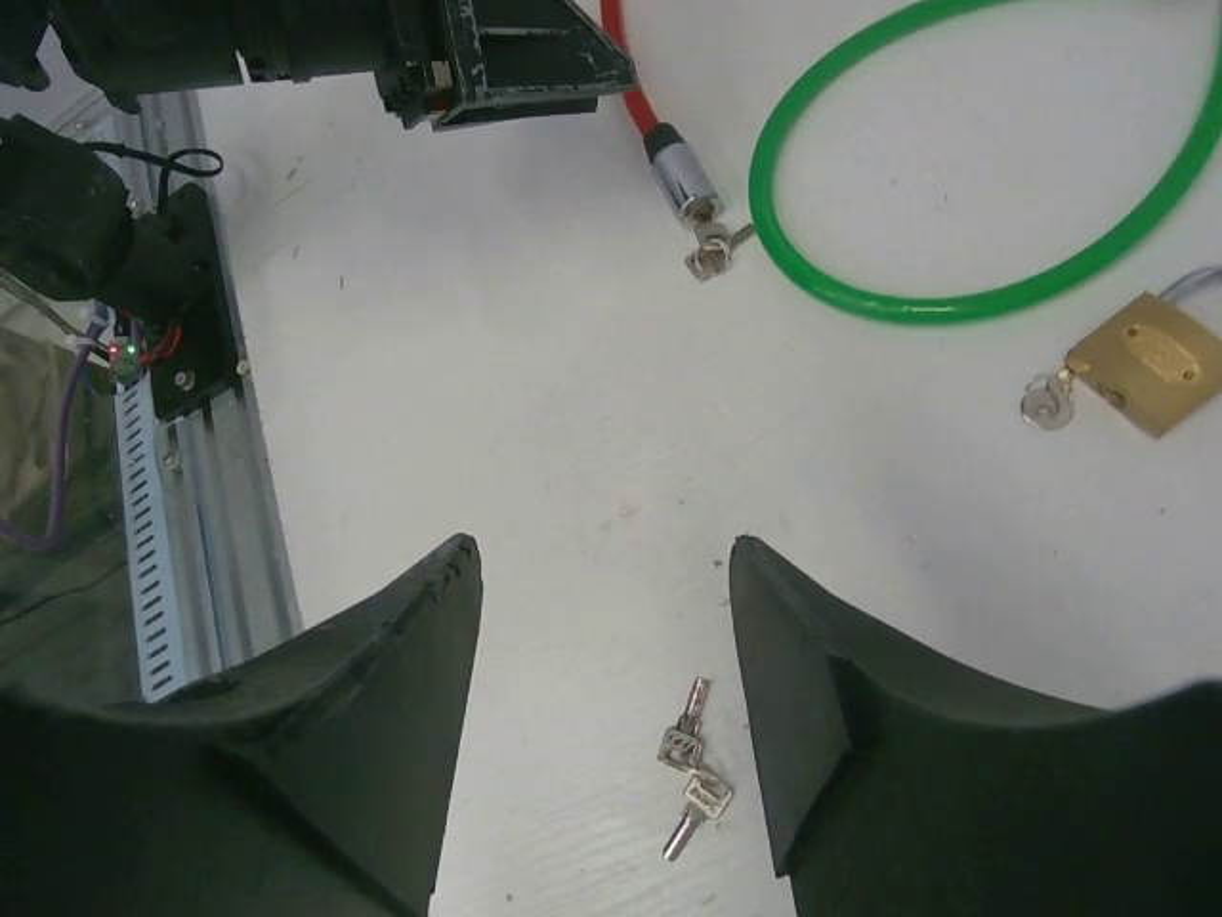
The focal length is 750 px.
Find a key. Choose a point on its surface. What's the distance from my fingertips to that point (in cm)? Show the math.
Where the fingertips would meet: pixel (606, 552), depth ≈ 14.9 cm
Key: pixel (680, 753), depth ≈ 32.7 cm
Forward = object depth − fingertip depth = 32.7 − 14.9 = 17.8 cm
Right of the fingertips ≈ 3.1 cm
Down from the fingertips ≈ 11.0 cm
Distance = √(forward² + right² + down²) = √(17.8² + 3.1² + 11.0²) = 21.2 cm
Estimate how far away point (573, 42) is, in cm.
31.0
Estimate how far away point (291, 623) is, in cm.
43.0
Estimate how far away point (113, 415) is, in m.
0.55
